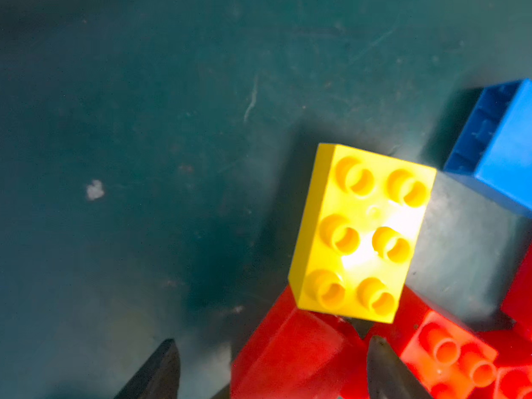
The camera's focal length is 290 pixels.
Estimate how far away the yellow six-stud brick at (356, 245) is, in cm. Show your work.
Physical size ≈ 4.6 cm
Edge pixels: (339, 315), (379, 154)
Size in the image = √((379 − 339)² + (315 − 154)²) = 166 px
Depth = focal length × physical size ÷ size in the image = 290 × 4.6 ÷ 166 = 8.0 cm
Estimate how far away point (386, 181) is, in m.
0.083
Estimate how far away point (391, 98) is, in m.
0.100
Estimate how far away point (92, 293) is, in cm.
10.1
